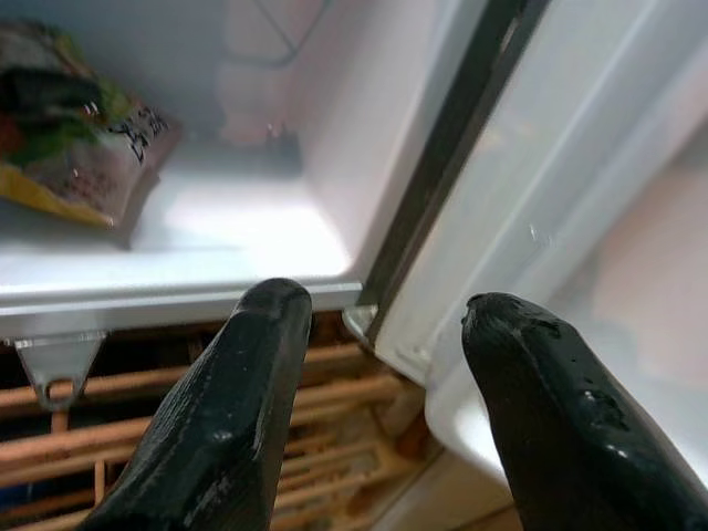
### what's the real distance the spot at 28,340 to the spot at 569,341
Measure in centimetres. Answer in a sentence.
The estimated distance from the spot at 569,341 to the spot at 28,340 is 26.6 cm.

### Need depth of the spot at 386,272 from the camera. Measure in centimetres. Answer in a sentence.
The range from the camera to the spot at 386,272 is 30.8 cm.

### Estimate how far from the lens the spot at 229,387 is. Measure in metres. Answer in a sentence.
The spot at 229,387 sits 0.061 m from the camera.

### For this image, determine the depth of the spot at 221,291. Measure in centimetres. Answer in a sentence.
From the viewpoint of this photo, the spot at 221,291 is 27.2 cm away.

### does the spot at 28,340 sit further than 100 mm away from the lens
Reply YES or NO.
YES.

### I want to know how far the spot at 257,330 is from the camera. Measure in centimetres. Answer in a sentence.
The spot at 257,330 sits 7.1 cm from the camera.

